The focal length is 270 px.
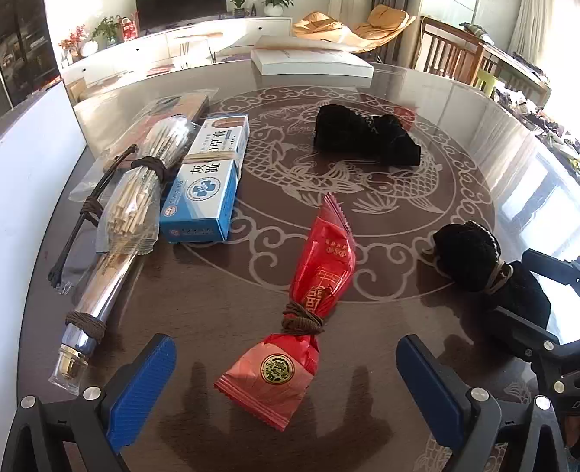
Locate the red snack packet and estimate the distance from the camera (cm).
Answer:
[306,320], 12.2 cm

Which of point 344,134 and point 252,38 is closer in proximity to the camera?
point 344,134

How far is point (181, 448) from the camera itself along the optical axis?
0.10m

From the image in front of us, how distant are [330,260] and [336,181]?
0.344 feet

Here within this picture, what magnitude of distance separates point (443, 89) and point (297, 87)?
1.250ft

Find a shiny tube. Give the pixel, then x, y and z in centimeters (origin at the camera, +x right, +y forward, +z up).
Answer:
(94, 303), at (-11.5, 12.2, -3.7)

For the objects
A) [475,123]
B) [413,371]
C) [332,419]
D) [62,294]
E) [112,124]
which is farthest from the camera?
[475,123]

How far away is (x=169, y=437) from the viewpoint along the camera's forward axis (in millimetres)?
98

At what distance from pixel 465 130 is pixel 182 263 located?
0.44 metres

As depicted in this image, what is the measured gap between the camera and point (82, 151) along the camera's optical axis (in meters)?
0.25

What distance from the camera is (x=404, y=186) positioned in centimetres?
22.4

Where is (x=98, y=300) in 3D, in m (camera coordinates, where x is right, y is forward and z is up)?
(-0.114, 0.125, -0.035)

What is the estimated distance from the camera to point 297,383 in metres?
0.10

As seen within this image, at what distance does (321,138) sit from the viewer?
23.2 cm

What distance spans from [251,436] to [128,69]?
10.393 feet

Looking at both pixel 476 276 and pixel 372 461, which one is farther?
pixel 476 276

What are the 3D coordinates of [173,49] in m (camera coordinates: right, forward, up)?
(-1.146, 2.033, 1.928)

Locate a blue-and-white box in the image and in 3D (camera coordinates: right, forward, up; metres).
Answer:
(208, 177), at (-0.056, 0.177, 0.041)

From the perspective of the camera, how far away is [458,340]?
0.14m

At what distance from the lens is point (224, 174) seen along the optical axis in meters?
0.18
